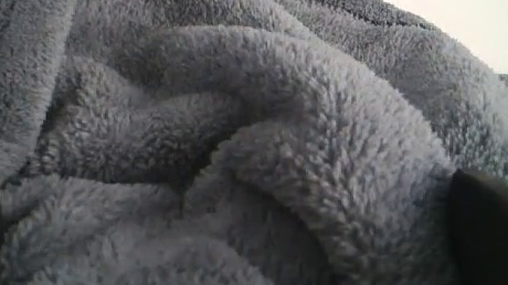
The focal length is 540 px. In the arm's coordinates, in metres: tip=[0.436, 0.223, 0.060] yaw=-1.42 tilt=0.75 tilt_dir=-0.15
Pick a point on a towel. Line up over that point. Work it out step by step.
Towel: at (228, 114)
Spot straight below the gripper: (222, 233)
Gap right in the picture ≈ 0.008 m
Gap up in the picture ≈ 0.034 m
Picture right, in the arm's axes = (cos(yaw), sin(yaw)) = (cos(-1.42), sin(-1.42)) = (0.150, -0.989)
Picture up, in the arm's axes = (-sin(yaw), cos(yaw)) = (0.989, 0.150)
Move = gap right × picture right + gap up × picture up = 0.008 × (0.150, -0.989) + 0.034 × (0.989, 0.150) = (0.035, -0.003) m
New position = tip + move = (0.436, 0.223) + (0.035, -0.003) = (0.471, 0.220) m
Length of the move = √(0.035² + (-0.003)²) = 0.035 m
Lined up already (within 0.02 m)? 0.035 ≥ 0.02, so no
